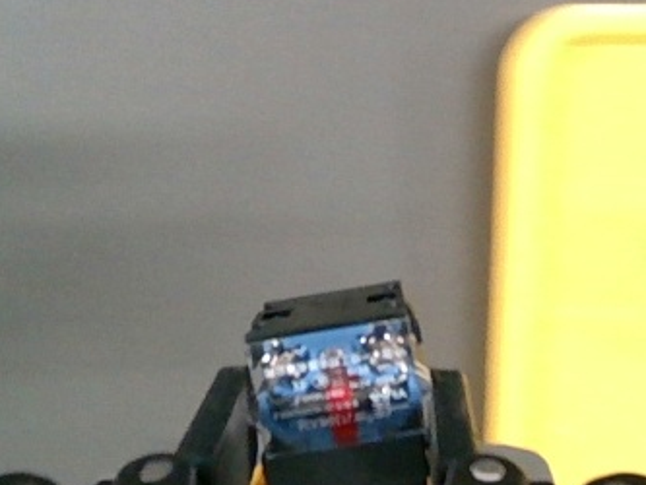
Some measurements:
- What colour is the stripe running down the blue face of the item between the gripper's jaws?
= Red
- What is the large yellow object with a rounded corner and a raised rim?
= A plastic tray
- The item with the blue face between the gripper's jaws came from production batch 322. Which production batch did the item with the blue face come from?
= It came from production batch 322.
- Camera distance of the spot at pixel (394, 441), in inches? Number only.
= 6.0
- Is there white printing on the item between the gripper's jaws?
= Yes
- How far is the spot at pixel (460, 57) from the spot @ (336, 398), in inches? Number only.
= 11.1
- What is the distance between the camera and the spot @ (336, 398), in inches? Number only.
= 6.0
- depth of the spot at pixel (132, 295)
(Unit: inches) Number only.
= 17.7
